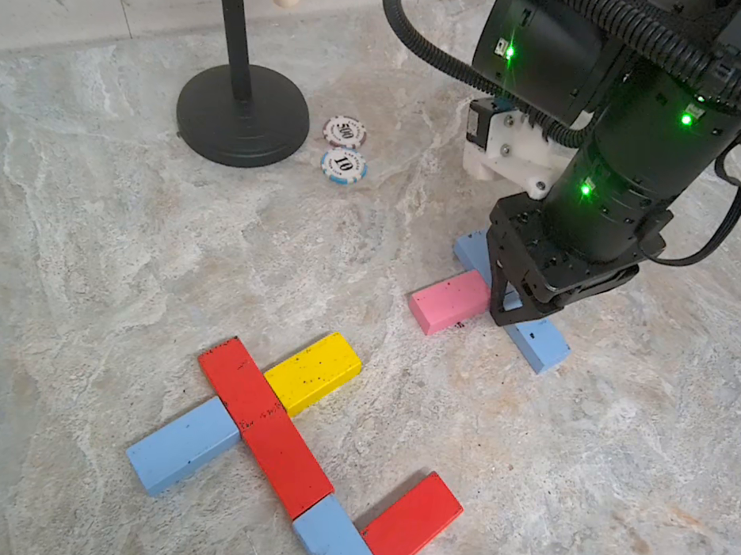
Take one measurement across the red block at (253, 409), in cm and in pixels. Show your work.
Physical size ≈ 11.8 cm
Edge pixels: (215, 347), (313, 505)
Apparent size = √((313 − 215)² + (505 − 347)²) = 186 px
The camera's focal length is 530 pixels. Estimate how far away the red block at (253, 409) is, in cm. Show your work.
Depth = focal length × physical size / apparent size = 530 × 11.8 / 186 = 33.6 cm
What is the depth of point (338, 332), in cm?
39.1
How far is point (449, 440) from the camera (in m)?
0.363
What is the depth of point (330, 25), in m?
0.571
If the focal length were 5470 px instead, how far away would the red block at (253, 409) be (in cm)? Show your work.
Depth = focal length × physical size / apparent size = 5470 × 11.8 / 186 = 347.0 cm
